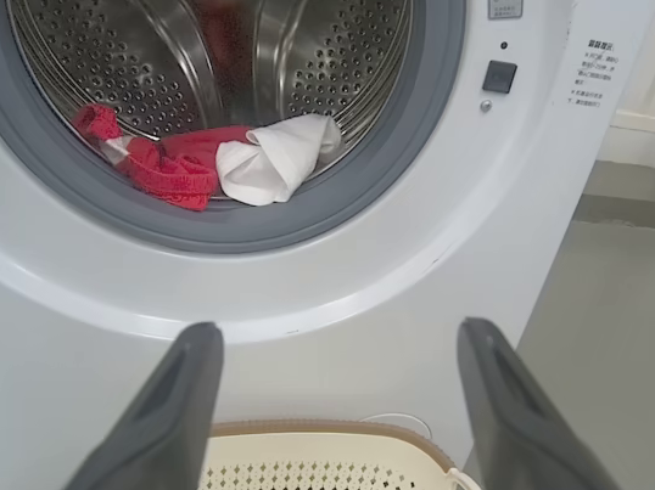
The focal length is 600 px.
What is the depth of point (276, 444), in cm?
57.9
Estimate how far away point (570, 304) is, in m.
1.146
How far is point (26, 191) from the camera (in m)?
0.444
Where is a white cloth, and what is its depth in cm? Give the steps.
Pixel: (264, 167)
Endpoints: (269, 126), (291, 194)
Apparent size = sqrt((291 - 269)**2 + (194 - 126)**2) = 71 px
Physical size ~ 6.4 cm
Depth = focal length * physical size / apparent size = 600 * 6.4 / 71 = 54.1 cm
